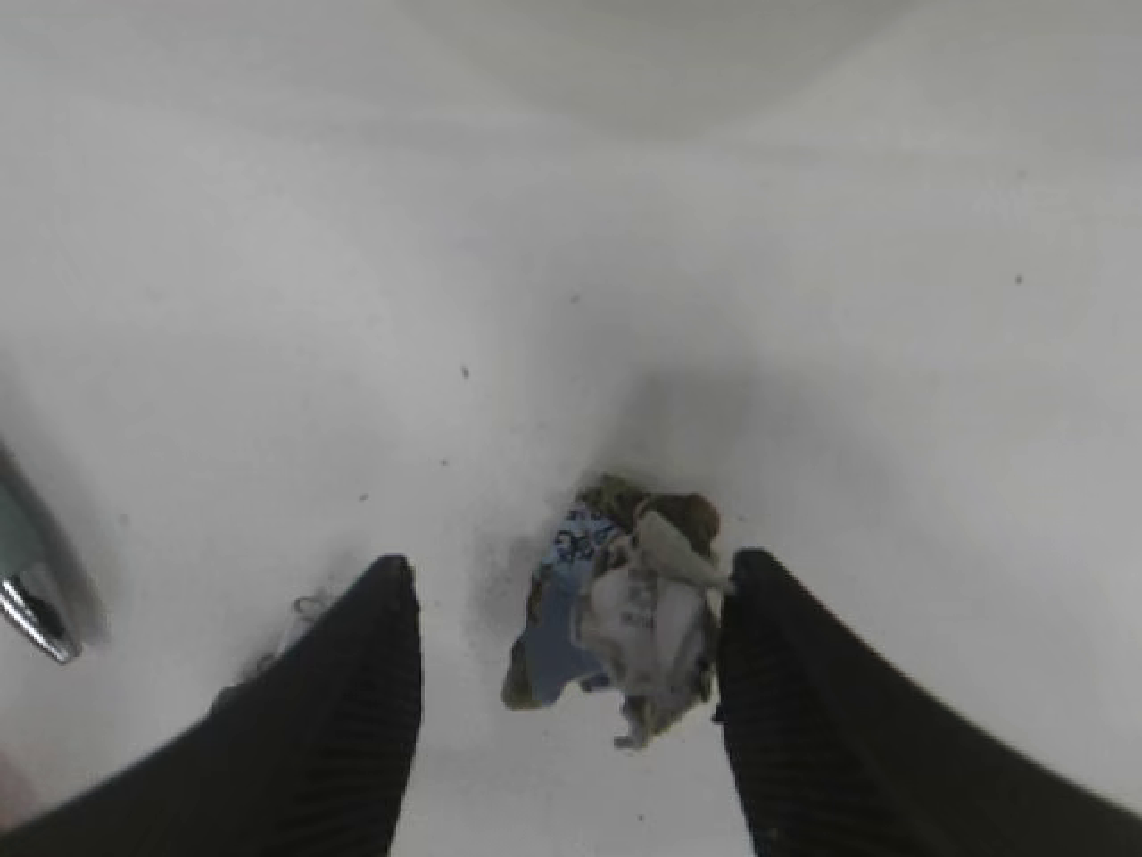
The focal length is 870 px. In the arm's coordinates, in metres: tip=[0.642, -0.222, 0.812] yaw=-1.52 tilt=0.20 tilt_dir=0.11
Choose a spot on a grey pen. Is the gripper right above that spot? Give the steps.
Grey pen: at (33, 606)
Going straight down, the gripper lands at: (565, 578)
Offset right in the image ≈ -0.085 m
Offset up in the image ≈ -0.012 m
Image right, in the arm's axes = (cos(yaw), sin(yaw)) = (cos(-1.52), sin(-1.52)) = (0.051, -0.999)
Image up, in the arm's axes = (-sin(yaw), cos(yaw)) = (0.999, 0.051)
Move = offset right × image right + offset up × image up = -0.085 × (0.051, -0.999) + (-0.012) × (0.999, 0.051) = (-0.016, 0.084) m
Target = tip + move = (0.642, -0.222) + (-0.016, 0.084) = (0.626, -0.138) m
Length of the move = √((-0.016)² + 0.084²) = 0.086 m
Lined up (within 0.02 m)? 0.086 ≥ 0.02, so no
